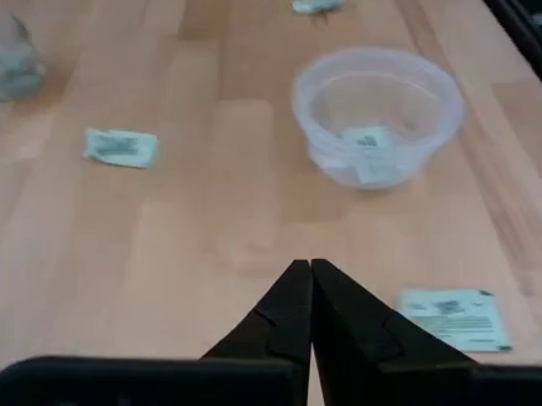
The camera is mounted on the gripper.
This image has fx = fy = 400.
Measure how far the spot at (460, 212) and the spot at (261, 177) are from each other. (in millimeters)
about 137 millimeters
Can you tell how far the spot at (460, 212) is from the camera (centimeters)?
about 26.8 centimeters
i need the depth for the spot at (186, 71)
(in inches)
about 14.9 inches
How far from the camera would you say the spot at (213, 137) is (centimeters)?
about 32.1 centimeters
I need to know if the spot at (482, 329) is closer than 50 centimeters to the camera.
yep
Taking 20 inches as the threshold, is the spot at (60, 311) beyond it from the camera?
nope
